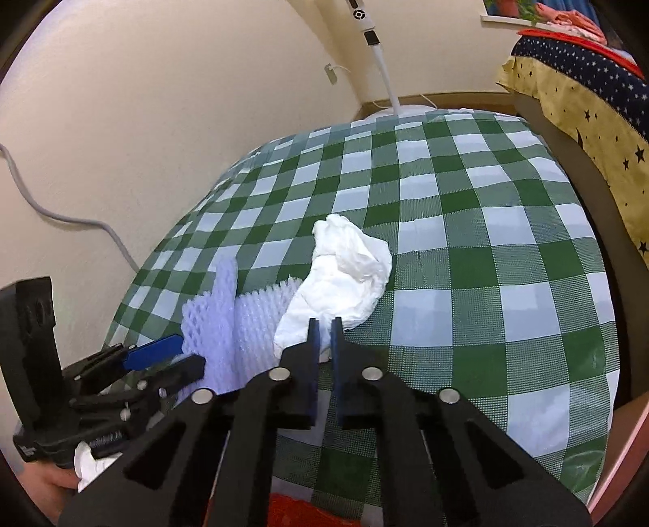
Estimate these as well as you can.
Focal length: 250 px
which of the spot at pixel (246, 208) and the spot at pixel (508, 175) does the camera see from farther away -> spot at pixel (246, 208)
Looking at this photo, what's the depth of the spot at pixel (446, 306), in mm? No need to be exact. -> 115
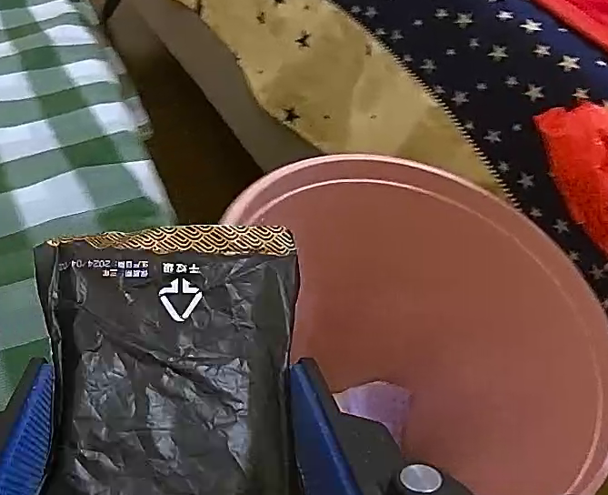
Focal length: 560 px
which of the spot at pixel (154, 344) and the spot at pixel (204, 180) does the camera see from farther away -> spot at pixel (204, 180)
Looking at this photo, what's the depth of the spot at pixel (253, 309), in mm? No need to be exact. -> 129
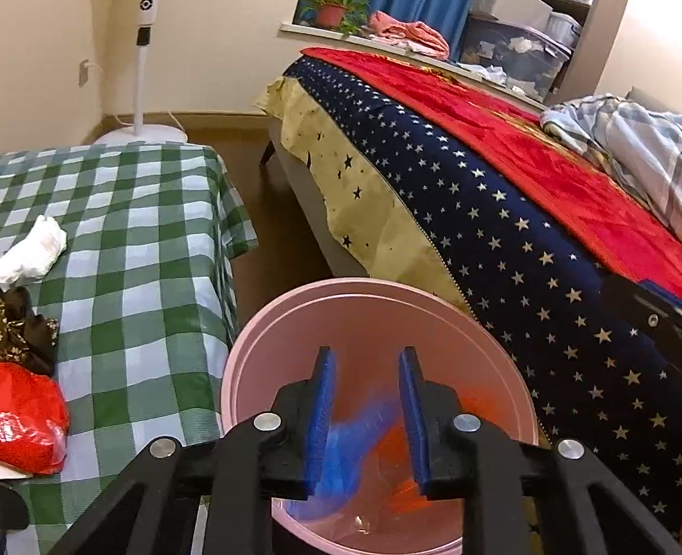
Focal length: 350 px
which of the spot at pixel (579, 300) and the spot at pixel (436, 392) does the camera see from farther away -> spot at pixel (579, 300)
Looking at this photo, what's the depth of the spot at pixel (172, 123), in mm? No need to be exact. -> 1239
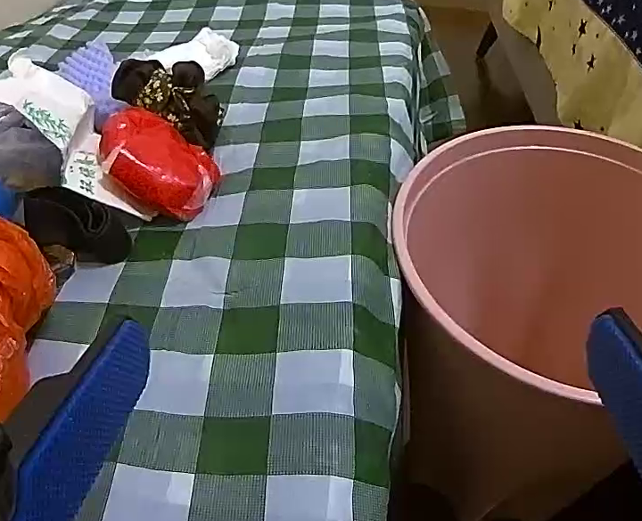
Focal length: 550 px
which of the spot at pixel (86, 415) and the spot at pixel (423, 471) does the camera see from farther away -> spot at pixel (423, 471)
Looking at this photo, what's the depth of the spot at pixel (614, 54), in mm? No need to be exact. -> 468
